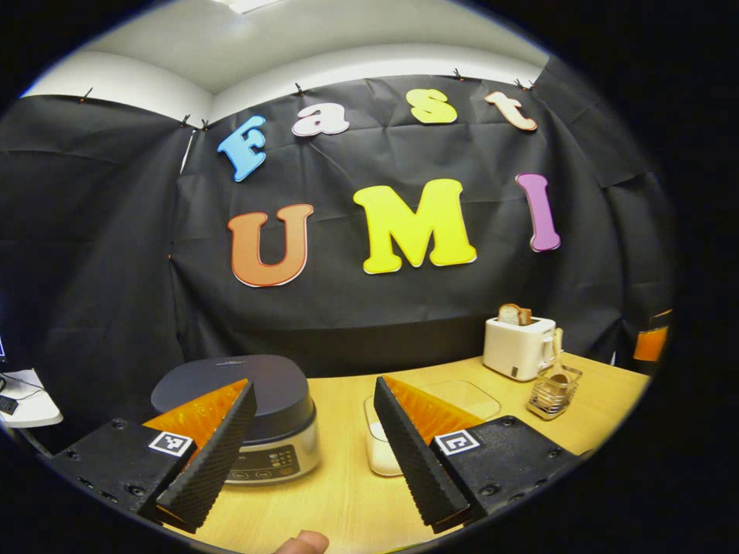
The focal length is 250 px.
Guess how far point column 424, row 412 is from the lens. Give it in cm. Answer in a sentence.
Measured from the camera, point column 424, row 412 is 10.1 centimeters away.

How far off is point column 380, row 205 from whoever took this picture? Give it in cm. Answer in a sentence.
Looking through the camera, point column 380, row 205 is about 69.2 centimeters away.

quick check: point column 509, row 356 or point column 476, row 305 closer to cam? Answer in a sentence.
Depth-wise, of point column 509, row 356 and point column 476, row 305, the nearer is point column 509, row 356.

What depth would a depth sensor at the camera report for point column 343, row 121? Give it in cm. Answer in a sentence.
Along the camera's viewing axis, point column 343, row 121 is 73.7 centimeters out.

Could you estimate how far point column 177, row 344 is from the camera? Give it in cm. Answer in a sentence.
The distance between the lens and point column 177, row 344 is 66.6 centimeters.

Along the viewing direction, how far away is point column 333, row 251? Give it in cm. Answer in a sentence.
Along the camera's viewing axis, point column 333, row 251 is 72.1 centimeters out.

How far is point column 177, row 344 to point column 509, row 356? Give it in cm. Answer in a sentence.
Point column 177, row 344 and point column 509, row 356 sit about 107.8 centimeters from each other.

